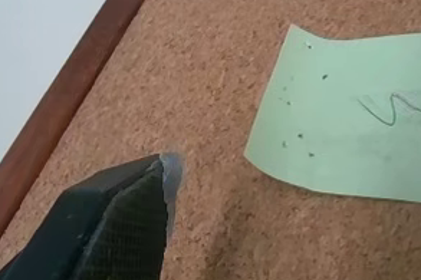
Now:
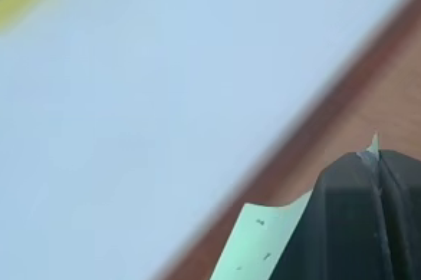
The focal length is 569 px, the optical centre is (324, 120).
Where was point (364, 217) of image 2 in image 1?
on the gripper
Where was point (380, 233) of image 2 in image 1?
on the gripper
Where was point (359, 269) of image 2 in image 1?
on the gripper
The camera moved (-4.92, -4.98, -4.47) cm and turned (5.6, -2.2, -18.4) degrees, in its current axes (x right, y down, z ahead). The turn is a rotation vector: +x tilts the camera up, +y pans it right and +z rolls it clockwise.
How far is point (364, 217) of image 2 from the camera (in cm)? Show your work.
Same point in image 1: it moves with the camera, so can't triangulate
Estimated depth ~ 7.3 cm
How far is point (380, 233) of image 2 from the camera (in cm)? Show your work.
Same point in image 1: it moves with the camera, so can't triangulate
Estimated depth ~ 7.0 cm
